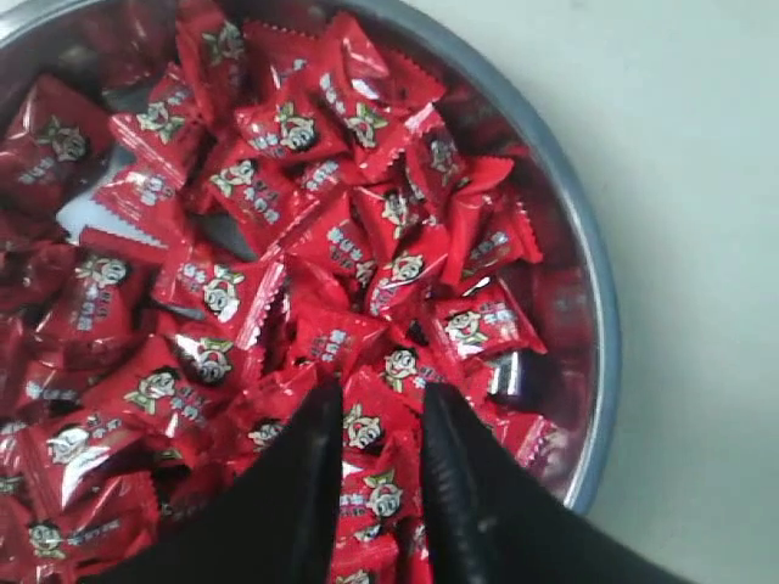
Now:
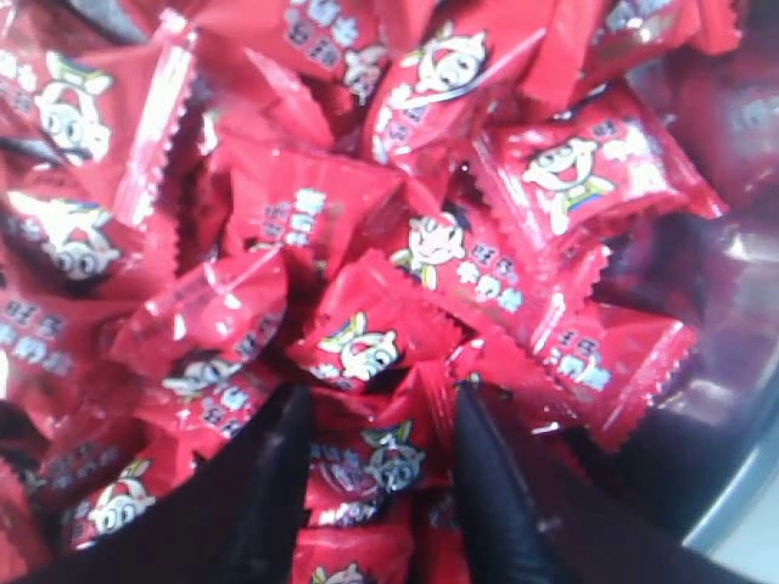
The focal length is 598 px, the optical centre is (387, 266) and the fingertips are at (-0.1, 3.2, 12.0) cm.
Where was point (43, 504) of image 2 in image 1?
[165, 531]
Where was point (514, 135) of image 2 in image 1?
[441, 306]
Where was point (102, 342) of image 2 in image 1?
[219, 414]
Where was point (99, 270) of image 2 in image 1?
[220, 377]
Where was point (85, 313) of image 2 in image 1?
[214, 397]
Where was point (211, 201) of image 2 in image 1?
[283, 338]
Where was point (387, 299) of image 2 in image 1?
[374, 396]
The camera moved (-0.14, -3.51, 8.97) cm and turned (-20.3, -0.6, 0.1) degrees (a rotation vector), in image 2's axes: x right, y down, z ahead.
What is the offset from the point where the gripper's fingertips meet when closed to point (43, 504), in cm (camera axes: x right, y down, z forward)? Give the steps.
Match in image 1: (165, 531)
Lens distortion: small
Without the rotation = (165, 531) rotated by (20.3, 0.6, -0.1) degrees = (191, 303)
Parallax in y = 303 - 504 = -201 px
Pixels from centre = 303 - 266 = 37 px
Depth = (focal length * move down - pixels from centre * move ahead) / parallax = (598 * (-3.51) - 37 * 8.97) / (-201) = (-2098.98 - 331.89) / (-201) = -2430.87 / (-201) = 12.1 cm
Right of the camera = (x - centre x) * depth / focal length = (43 - 387) * 12.1 / 598 = -7.0 cm
Down from the camera = (y - centre y) * depth / focal length = (504 - 266) * 12.1 / 598 = 4.8 cm
From the fingertips = (right, down, depth) - fingertips = (-7.0, 4.8, 12.1) - (-0.1, 3.2, 12.0) = (-6.9, 1.6, 0.1) cm
Between the fingers? no
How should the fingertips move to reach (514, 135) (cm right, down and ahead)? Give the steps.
Match in image 1: (441, 306)
Lens distortion: small
Without the rotation = (441, 306) rotated by (20.3, 0.6, -0.1) degrees = (450, 89)
Parallax in x = 450 - 514 = -64 px
Pixels from centre = 450 - 387 = 63 px
Depth = (focal length * move right - pixels from centre * move ahead) / parallax = (598 * (-0.14) - 63 * 8.97) / (-64) = (-83.72 - 565.11) / (-64) = -648.83 / (-64) = 10.1 cm
Right of the camera = (x - centre x) * depth / focal length = (514 - 387) * 10.1 / 598 = 2.1 cm
Down from the camera = (y - centre y) * depth / focal length = (135 - 266) * 10.1 / 598 = -2.2 cm
From the fingertips = (right, down, depth) - fingertips = (2.1, -2.2, 10.1) - (-0.1, 3.2, 12.0) = (2.2, -5.4, -1.9) cm
Between the fingers? no
